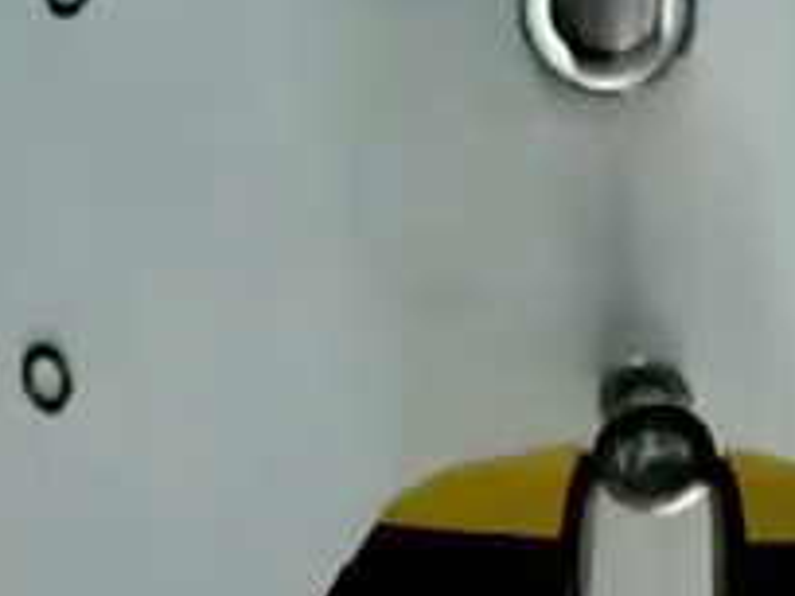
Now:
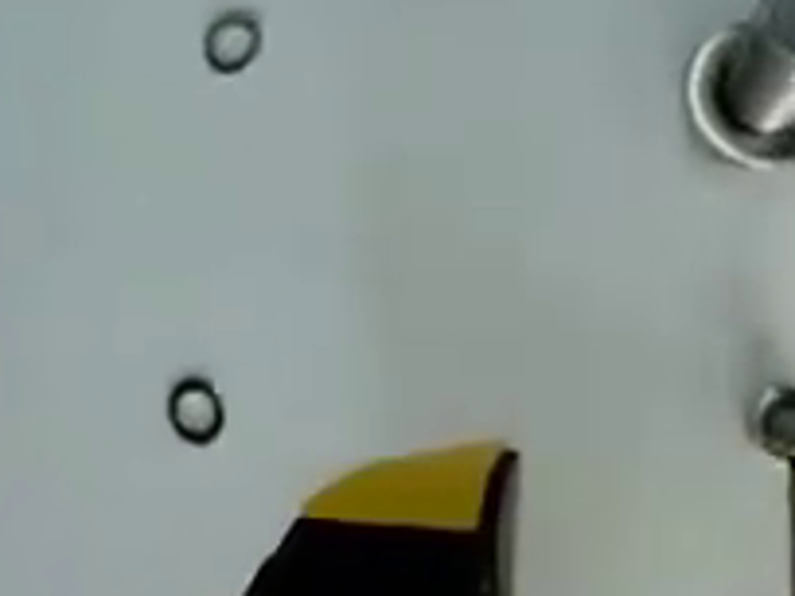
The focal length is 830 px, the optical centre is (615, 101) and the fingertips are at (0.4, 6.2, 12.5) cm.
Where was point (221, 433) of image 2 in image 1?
[69, 400]
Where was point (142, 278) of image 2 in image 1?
out of view
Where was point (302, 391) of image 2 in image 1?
[149, 359]
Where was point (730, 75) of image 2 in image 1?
out of view
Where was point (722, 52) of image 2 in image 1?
out of view
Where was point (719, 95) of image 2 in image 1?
[555, 14]
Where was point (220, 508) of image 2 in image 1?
[79, 481]
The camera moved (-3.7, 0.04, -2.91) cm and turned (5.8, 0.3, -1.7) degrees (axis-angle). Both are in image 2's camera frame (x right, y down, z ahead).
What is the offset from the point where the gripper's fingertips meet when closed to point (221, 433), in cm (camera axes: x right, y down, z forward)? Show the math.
Same point in image 1: (69, 400)
Lens distortion: too large to triangulate
Depth by eye ≈ 18.9 cm
Right of the camera ≈ -10.4 cm
Down from the camera ≈ 8.8 cm
Offset = (right, down, depth) - fingertips = (-10.4, 8.8, 18.9) - (0.4, 6.2, 12.5) = (-10.8, 2.6, 6.4) cm
Between the fingers? no
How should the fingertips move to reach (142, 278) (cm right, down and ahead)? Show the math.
Same point in image 1: out of view, so can't triangulate
Depth by eye ≈ 20.0 cm
Right of the camera ≈ -13.2 cm
Down from the camera ≈ 4.9 cm
Offset = (right, down, depth) - fingertips = (-13.2, 4.9, 20.0) - (0.4, 6.2, 12.5) = (-13.6, -1.3, 7.5) cm
Between the fingers? no
